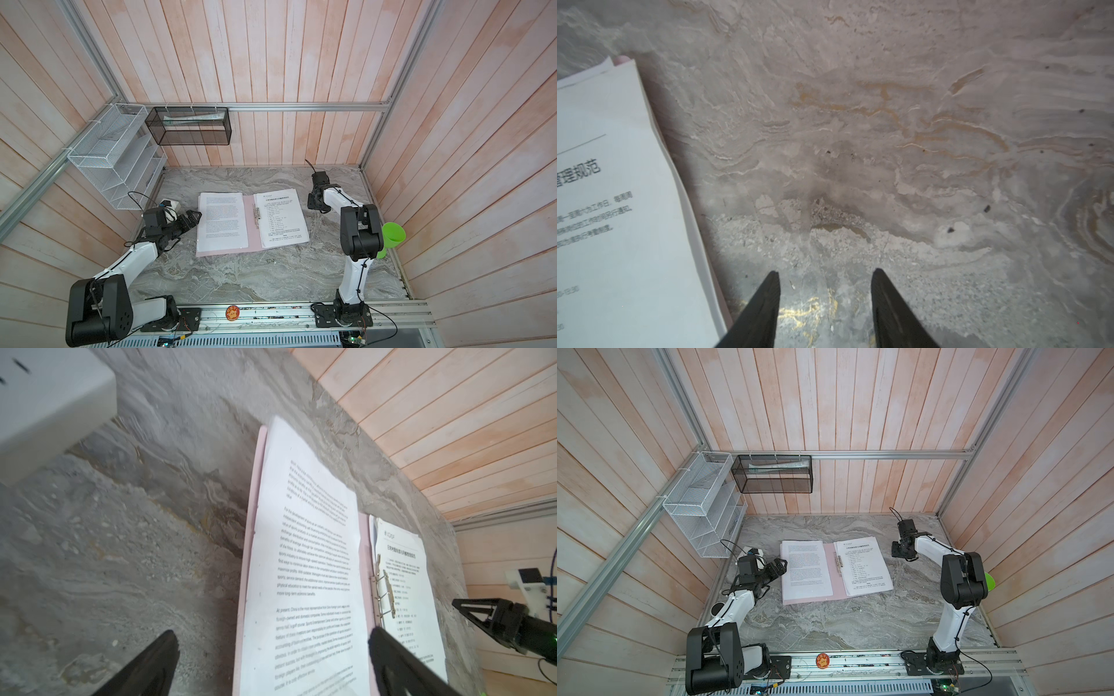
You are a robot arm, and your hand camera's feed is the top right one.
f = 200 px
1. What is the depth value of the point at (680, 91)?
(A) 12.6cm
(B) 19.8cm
(A)
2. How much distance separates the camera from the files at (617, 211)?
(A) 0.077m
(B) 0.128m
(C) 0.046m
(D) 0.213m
(B)
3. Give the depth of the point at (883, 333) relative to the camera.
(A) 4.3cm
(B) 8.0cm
(B)
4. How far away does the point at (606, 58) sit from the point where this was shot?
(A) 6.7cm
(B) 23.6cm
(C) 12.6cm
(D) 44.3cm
(C)
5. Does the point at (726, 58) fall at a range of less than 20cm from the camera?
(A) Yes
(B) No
(A)
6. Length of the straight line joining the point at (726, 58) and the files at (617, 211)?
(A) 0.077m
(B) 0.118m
(B)
